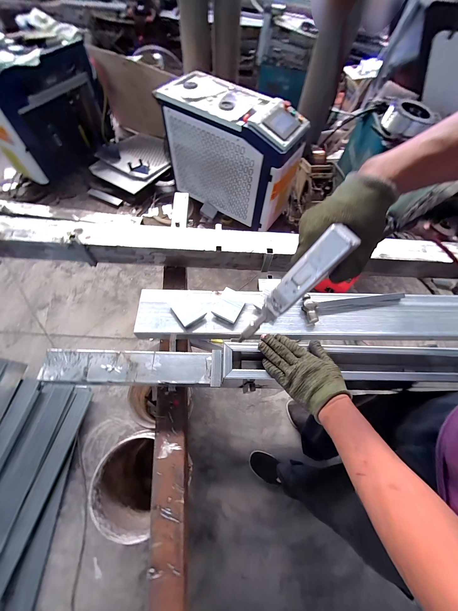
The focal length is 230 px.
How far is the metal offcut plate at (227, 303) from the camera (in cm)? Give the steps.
Endpoints: (236, 291), (220, 320)
True size ≈ 10.0 cm
Size in the image = √((236 - 220)² + (320 - 291)²) = 33 px
Distance from the camera = focal length × true size / size in the image = 230 × 10.0 / 33 = 69.7 cm
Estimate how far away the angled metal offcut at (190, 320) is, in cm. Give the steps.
Endpoints: (170, 311), (207, 313)
True size ≈ 10.6 cm
Size in the image = √((207 - 170)² + (313 - 311)²) = 37 px
Distance from the camera = focal length × true size / size in the image = 230 × 10.6 / 37 = 65.9 cm
